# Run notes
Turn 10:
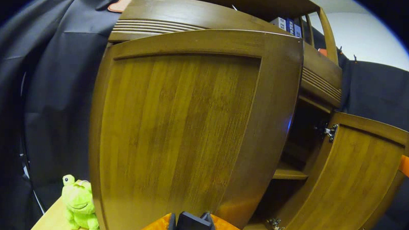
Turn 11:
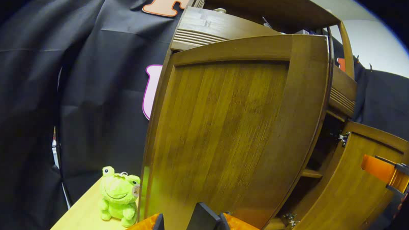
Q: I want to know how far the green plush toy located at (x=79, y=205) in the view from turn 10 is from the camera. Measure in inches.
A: 11.3in
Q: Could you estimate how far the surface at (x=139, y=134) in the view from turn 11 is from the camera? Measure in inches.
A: 25.7in
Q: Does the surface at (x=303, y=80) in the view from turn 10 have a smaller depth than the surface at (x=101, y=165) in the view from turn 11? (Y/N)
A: Y
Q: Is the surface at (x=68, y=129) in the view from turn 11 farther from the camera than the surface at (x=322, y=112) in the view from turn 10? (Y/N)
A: Y
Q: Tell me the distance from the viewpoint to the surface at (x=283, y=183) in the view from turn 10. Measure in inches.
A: 18.0in
